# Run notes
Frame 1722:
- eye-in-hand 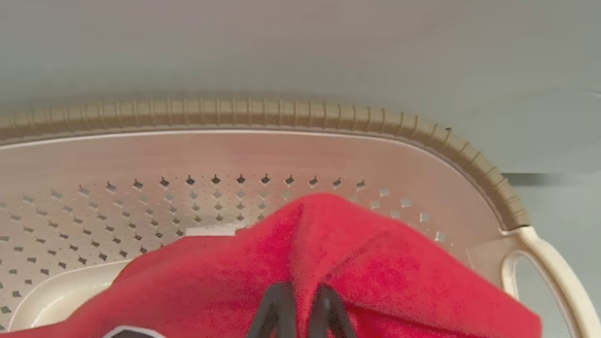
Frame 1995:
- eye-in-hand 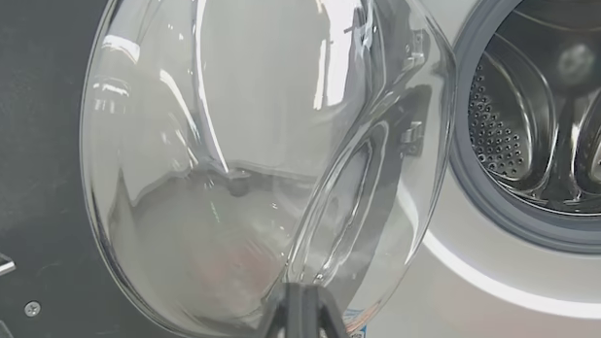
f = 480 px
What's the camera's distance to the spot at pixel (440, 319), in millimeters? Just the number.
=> 592
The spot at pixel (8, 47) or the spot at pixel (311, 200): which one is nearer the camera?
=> spot at pixel (8, 47)
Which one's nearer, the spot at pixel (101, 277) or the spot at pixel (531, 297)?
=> spot at pixel (101, 277)
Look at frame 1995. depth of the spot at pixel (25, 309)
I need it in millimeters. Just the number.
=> 204
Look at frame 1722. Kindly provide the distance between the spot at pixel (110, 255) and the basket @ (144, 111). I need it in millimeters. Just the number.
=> 111
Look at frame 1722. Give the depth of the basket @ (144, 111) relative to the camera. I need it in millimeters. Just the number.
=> 204
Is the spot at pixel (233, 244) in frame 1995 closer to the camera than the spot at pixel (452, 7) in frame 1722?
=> No
